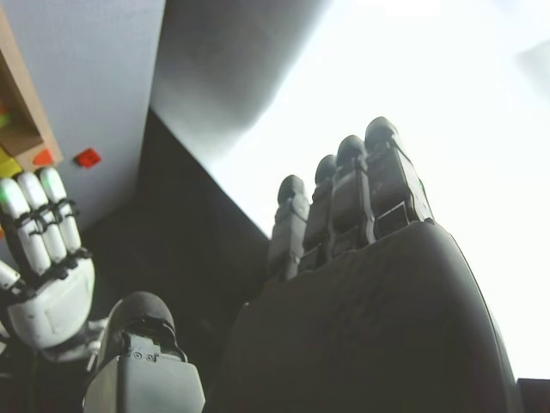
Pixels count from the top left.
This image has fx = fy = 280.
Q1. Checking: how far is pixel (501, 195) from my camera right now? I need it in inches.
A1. 16.6

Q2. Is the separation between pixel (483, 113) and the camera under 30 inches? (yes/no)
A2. yes

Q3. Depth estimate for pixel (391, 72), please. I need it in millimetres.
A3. 372

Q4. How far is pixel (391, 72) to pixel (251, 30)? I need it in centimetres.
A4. 21.0

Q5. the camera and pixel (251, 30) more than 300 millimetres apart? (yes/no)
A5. yes

